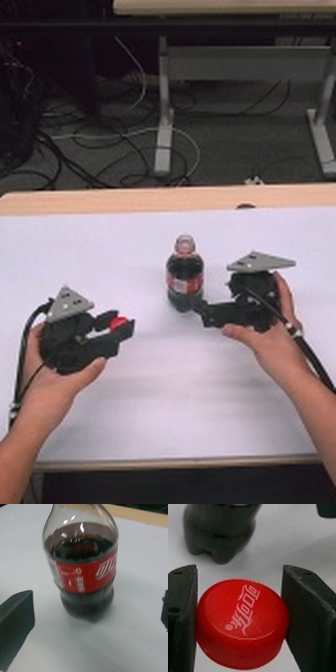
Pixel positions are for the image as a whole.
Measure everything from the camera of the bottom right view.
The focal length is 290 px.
nearer of the red bottle cap at (241, 622) and the point at (325, 534) ... the red bottle cap at (241, 622)
the point at (275, 525) vs the point at (222, 591) nearer camera ... the point at (222, 591)
direct distance the red bottle cap at (241, 622)–the point at (266, 614) ... 0.9cm
closer to viewer the point at (266, 614) vs the point at (309, 535) ... the point at (266, 614)
nearer of the point at (323, 596) and the point at (271, 533) ... the point at (323, 596)
